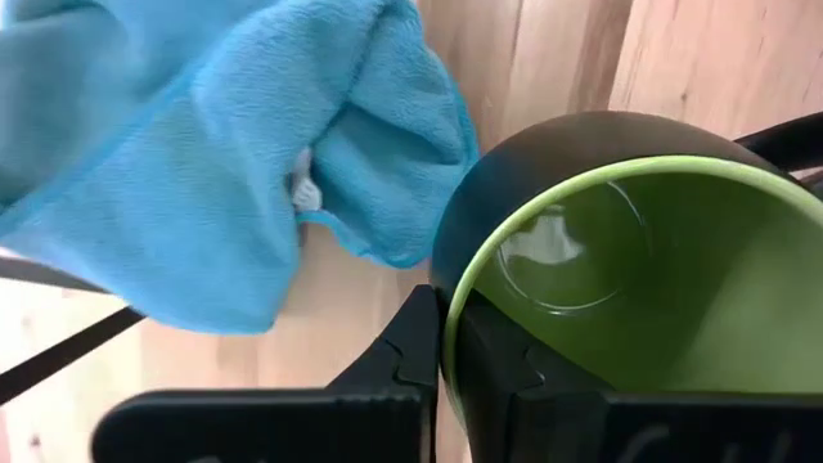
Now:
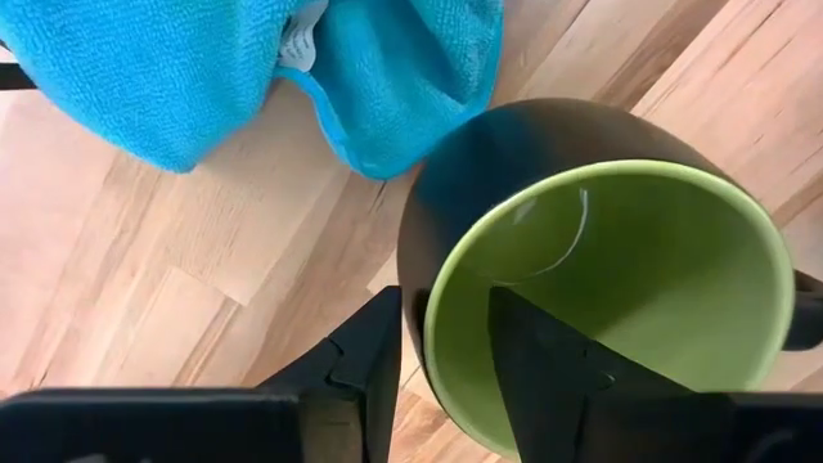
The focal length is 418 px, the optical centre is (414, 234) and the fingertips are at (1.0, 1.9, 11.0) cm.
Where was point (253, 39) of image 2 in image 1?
[270, 205]
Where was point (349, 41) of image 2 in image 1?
[339, 168]
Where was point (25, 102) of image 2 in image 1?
[146, 329]
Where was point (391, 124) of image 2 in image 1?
[402, 213]
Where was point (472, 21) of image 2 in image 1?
[427, 98]
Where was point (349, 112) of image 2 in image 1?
[365, 222]
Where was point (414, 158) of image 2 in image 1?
[437, 231]
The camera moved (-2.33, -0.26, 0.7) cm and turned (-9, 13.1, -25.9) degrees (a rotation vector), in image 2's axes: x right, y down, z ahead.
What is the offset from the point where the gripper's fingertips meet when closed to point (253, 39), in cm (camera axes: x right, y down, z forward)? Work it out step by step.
Match in image 1: (270, 205)
Lens distortion: small
With the camera's turn undone = (270, 205) rotated by (9, -13.1, 25.9) degrees = (196, 39)
Shift in x = 196 - 253 = -57 px
Pixels from centre = 196 - 414 = -218 px
Depth = (focal length × move right - pixels from centre × move ahead) / shift = (418 × (-2.33) - (-218) × 0.7) / (-57) = (-973.94 - (-152.6)) / (-57) = -821.34 / (-57) = 14.4 cm
Right of the camera = (x - centre x) × depth / focal length = (253 - 414) × 14.4 / 418 = -5.5 cm
Down from the camera = (y - centre y) × depth / focal length = (39 - 234) × 14.4 / 418 = -6.7 cm
From the fingertips = (right, down, depth) - fingertips = (-5.5, -6.7, 14.4) - (1.0, 1.9, 11.0) = (-6.5, -8.6, 3.4) cm
Between the fingers? no
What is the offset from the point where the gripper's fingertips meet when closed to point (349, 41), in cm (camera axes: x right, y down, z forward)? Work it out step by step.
Match in image 1: (339, 168)
Lens distortion: small
With the camera's turn undone = (339, 168) rotated by (9, -13.1, 25.9) degrees = (289, 42)
Shift in x = 289 - 349 = -60 px
Pixels from centre = 289 - 414 = -125 px
Depth = (focal length × move right - pixels from centre × move ahead) / shift = (418 × (-2.33) - (-125) × 0.7) / (-60) = (-973.94 - (-87.5)) / (-60) = -886.44 / (-60) = 14.8 cm
Right of the camera = (x - centre x) × depth / focal length = (349 - 414) × 14.8 / 418 = -2.3 cm
Down from the camera = (y - centre y) × depth / focal length = (41 - 234) × 14.8 / 418 = -6.8 cm
From the fingertips = (right, down, depth) - fingertips = (-2.3, -6.8, 14.8) - (1.0, 1.9, 11.0) = (-3.3, -8.7, 3.8) cm
Between the fingers? no
